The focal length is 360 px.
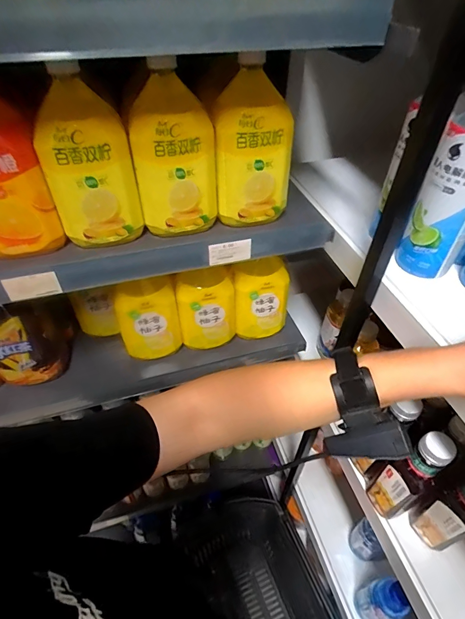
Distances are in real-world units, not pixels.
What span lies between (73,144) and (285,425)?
34.6 cm

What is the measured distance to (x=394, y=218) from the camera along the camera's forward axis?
0.391 meters

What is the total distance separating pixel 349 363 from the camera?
0.326 metres

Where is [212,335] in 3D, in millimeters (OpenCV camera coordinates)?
(-33, 44, 616)

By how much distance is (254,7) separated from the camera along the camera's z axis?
0.276 m

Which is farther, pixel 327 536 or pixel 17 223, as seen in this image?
pixel 327 536

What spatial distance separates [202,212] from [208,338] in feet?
0.781

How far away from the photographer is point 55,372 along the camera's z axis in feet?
1.912

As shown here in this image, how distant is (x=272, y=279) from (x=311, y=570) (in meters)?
0.864

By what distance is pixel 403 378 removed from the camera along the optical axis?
1.015ft

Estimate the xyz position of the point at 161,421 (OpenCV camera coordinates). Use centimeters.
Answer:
(-6.3, 10.0, 32.0)

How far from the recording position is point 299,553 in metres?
0.997

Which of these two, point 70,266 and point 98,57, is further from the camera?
point 70,266

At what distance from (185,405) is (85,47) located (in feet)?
0.981

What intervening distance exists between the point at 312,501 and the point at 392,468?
0.576 m

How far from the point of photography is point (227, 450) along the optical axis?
108.1cm

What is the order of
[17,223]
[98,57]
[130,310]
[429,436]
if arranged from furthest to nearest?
[130,310], [429,436], [17,223], [98,57]

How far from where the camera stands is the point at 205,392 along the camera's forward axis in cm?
34.6

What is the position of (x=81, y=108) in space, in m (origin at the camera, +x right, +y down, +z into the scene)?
(-0.169, -0.225, 0.403)

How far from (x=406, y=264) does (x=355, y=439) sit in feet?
0.802

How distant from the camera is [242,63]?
37.9 cm

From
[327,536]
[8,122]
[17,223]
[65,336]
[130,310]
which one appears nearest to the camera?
[8,122]
